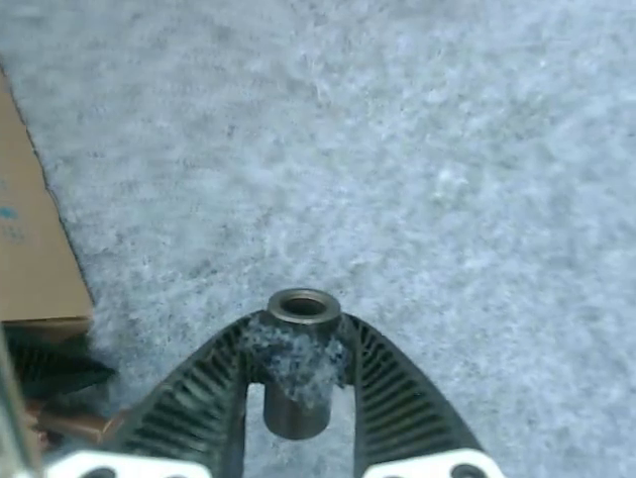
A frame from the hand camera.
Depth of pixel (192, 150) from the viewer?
approx. 18.5 centimetres
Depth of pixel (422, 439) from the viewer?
approx. 8.1 centimetres
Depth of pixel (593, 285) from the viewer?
approx. 13.4 centimetres
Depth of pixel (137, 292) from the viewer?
approx. 18.6 centimetres
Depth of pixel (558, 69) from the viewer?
approx. 14.4 centimetres
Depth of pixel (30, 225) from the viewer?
approx. 18.5 centimetres
